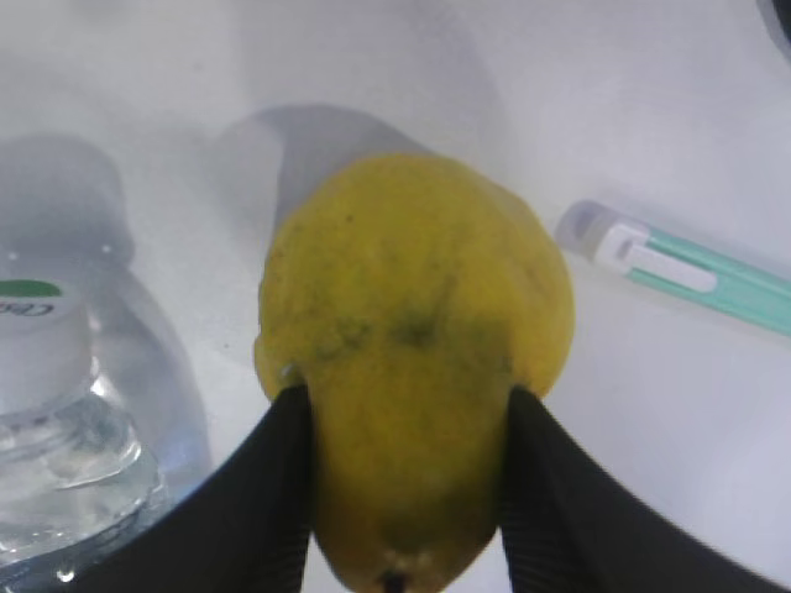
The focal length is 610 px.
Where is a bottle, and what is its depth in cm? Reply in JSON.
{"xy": [80, 476], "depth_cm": 13.3}
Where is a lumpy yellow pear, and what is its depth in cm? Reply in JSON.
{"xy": [415, 289], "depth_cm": 10.3}
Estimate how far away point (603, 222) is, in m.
0.161
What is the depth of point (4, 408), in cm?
11.7
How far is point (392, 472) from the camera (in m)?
0.093
